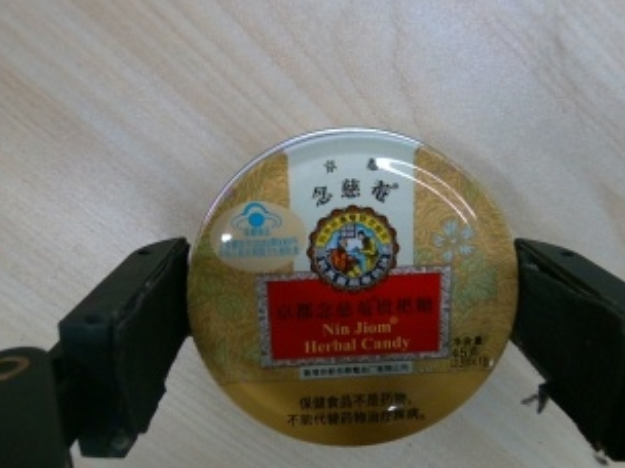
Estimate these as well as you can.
Distance of the point at (286, 329) relative to the tin near (350, 226)?

0.021 meters

Find the distance between the point at (286, 329) and the camera.

0.077 meters

How much distance lies between the point at (525, 313) and the point at (153, 35), point to point?

0.099 meters

I want to know how far the point at (589, 292) is from the camera.

0.072 meters

